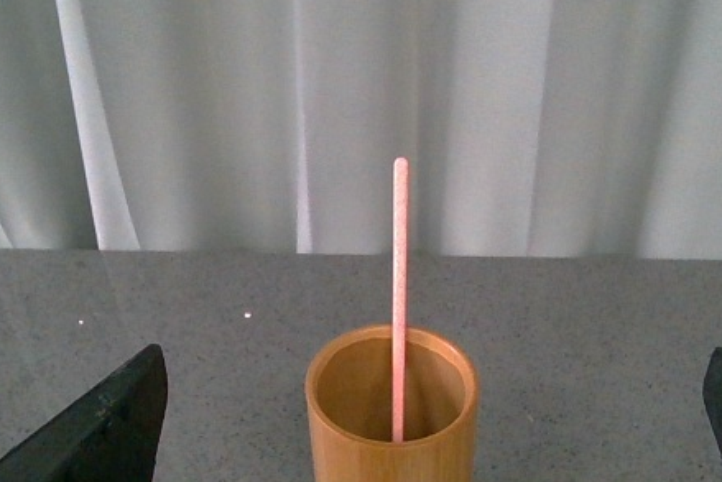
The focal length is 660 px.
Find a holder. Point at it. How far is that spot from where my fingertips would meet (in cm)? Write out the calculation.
Where the fingertips would meet: pixel (421, 364), depth: about 10.0 cm
Holder: pixel (393, 468), depth: about 28.7 cm
Forward = object depth - fingertip depth = 28.7 - 10.0 = 18.7 cm
Right of the fingertips: about 0.3 cm
Down from the fingertips: about 8.8 cm
Distance = sqrt(forward^2 + right^2 + down^2) = sqrt(18.7^2 + 0.3^2 + 8.8^2) = 20.7 cm
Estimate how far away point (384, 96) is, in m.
0.57
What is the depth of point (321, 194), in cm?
61.9
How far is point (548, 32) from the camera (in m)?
0.52
